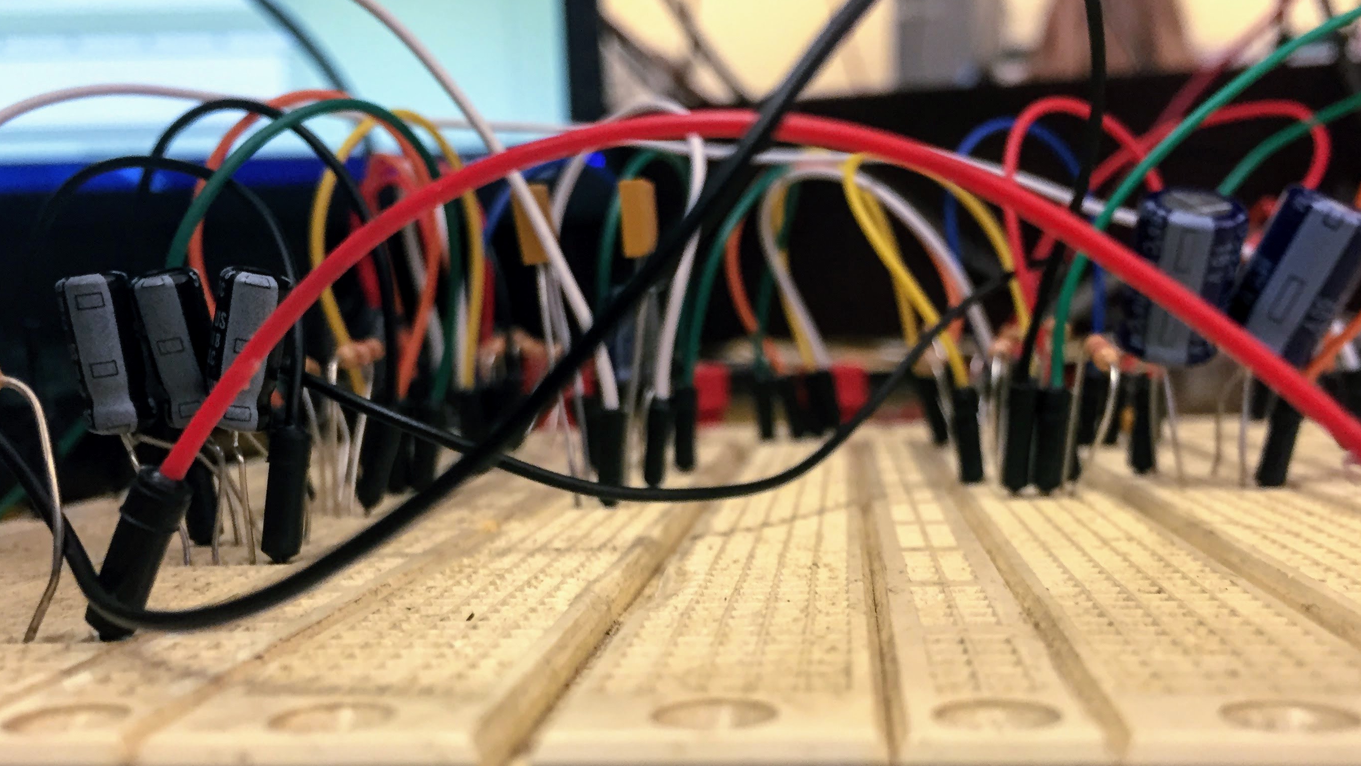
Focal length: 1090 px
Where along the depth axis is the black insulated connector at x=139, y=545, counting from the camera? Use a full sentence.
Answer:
Measured from the camera, the black insulated connector at x=139, y=545 is 7.6 centimetres away.
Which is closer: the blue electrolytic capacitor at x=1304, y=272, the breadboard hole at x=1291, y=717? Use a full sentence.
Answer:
Looking at the blue electrolytic capacitor at x=1304, y=272 and the breadboard hole at x=1291, y=717, the camera sits closer to the breadboard hole.
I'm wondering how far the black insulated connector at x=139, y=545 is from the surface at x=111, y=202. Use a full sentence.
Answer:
In the real scene, the surface at x=111, y=202 and the black insulated connector at x=139, y=545 are separated by 9.0 centimetres, point to point.
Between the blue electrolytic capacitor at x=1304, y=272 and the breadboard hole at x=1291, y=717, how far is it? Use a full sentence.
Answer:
Measured in 3D, the distance from the breadboard hole at x=1291, y=717 to the blue electrolytic capacitor at x=1304, y=272 is 6.0 centimetres.
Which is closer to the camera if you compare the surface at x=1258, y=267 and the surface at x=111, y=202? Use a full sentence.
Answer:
Of the surface at x=1258, y=267 and the surface at x=111, y=202, nearest the camera position is the surface at x=1258, y=267.
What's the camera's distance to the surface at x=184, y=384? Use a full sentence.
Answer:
The distance from the camera to the surface at x=184, y=384 is 8.8 centimetres.
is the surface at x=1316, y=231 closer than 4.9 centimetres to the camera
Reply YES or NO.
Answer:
NO
